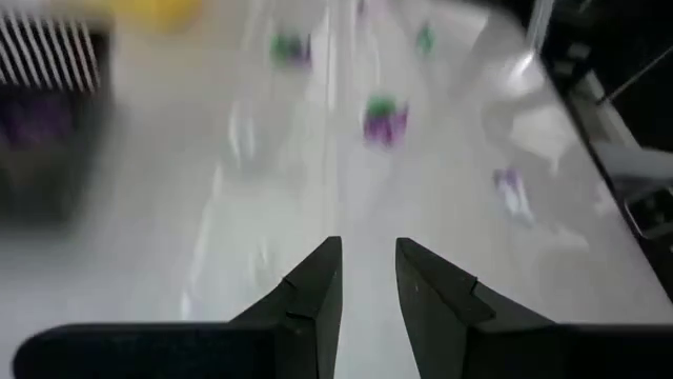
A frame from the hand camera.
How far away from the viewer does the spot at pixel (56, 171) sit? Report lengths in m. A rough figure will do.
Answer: 0.23
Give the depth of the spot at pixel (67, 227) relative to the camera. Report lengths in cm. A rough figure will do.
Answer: 21
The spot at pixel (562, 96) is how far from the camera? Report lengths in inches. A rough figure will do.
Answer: 19
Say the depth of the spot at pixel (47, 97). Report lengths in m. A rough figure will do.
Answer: 0.25
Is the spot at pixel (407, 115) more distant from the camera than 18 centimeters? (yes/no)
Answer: yes
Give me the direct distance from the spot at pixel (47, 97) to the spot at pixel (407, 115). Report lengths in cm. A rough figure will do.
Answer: 31
